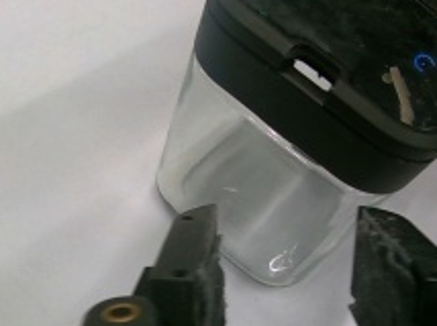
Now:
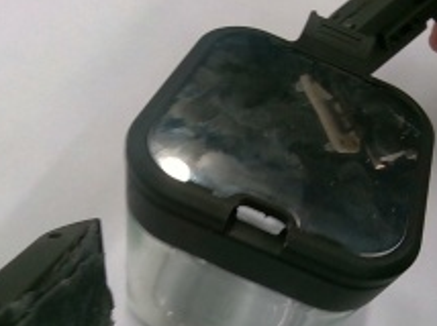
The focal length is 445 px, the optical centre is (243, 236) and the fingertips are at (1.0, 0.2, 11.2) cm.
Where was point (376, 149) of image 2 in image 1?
out of view
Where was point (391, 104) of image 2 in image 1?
out of view
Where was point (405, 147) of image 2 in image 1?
out of view
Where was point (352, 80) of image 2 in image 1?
[424, 9]
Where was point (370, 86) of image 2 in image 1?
out of view
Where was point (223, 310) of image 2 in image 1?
[252, 199]
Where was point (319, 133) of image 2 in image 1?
[384, 31]
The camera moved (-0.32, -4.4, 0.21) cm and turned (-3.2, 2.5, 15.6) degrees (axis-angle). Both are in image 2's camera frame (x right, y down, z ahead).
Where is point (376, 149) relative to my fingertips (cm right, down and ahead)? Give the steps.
In image 1: out of view, so can't triangulate
Depth by eye ≈ 11.7 cm
Right of the camera = (x - centre x) × depth / focal length = (376 - 243) × 11.7 / 445 = 3.5 cm
Down from the camera = (y - centre y) × depth / focal length = (149 - 236) × 11.7 / 445 = -2.3 cm
From the fingertips = (right, down, depth) - fingertips = (3.5, -2.3, 11.7) - (1.0, 0.2, 11.2) = (2.5, -2.5, 0.5) cm
Between the fingers? no
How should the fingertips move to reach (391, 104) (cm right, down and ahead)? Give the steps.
In image 1: out of view, so can't triangulate
Depth by eye ≈ 12.9 cm
Right of the camera = (x - centre x) × depth / focal length = (391 - 243) × 12.9 / 445 = 4.3 cm
Down from the camera = (y - centre y) × depth / focal length = (104 - 236) × 12.9 / 445 = -3.8 cm
From the fingertips = (right, down, depth) - fingertips = (4.3, -3.8, 12.9) - (1.0, 0.2, 11.2) = (3.3, -4.0, 1.7) cm
Between the fingers? no
